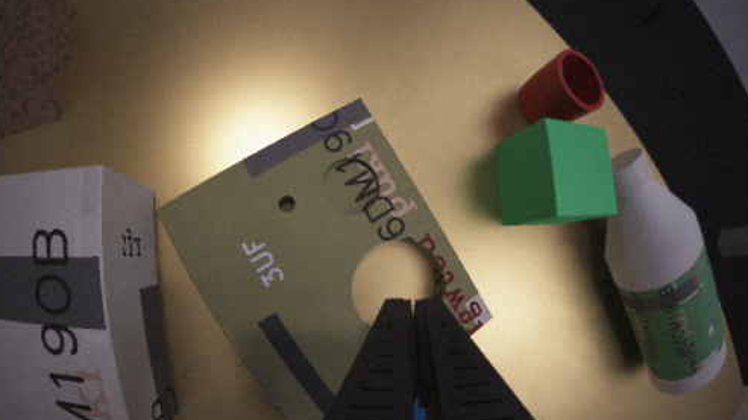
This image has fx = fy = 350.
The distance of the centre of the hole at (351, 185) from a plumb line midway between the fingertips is 1.6 inches.
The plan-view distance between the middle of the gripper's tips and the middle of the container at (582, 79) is 5.2 inches.
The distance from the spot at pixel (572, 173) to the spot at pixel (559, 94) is 1.6 inches.
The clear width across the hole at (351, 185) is 0.9 inches.
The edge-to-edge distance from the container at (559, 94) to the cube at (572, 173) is 0.4 inches.
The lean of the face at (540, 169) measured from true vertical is 0 deg.
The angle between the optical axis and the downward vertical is 15 deg.
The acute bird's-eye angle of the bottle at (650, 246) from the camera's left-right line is 56 deg.
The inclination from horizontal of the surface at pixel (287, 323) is 0 deg.
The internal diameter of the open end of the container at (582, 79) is 1.1 inches.
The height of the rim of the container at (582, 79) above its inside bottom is 1.3 inches.
